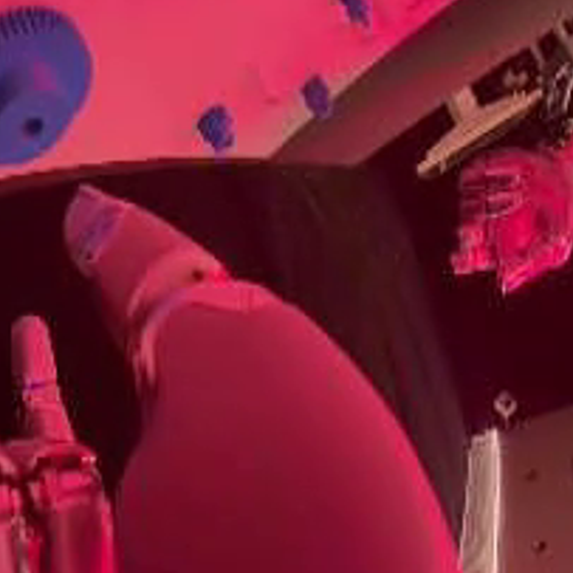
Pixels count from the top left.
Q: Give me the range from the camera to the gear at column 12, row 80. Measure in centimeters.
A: 10.5 cm.
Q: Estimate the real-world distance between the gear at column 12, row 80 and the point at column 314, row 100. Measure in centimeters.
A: approx 24.7 cm
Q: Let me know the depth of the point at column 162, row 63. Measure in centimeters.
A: Estimated at 17.9 cm.
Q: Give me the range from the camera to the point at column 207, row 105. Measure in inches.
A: The camera is 9.7 in from the point at column 207, row 105.
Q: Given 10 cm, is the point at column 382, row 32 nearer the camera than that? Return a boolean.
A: false
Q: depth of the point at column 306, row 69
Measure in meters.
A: The point at column 306, row 69 sits about 0.290 m away.
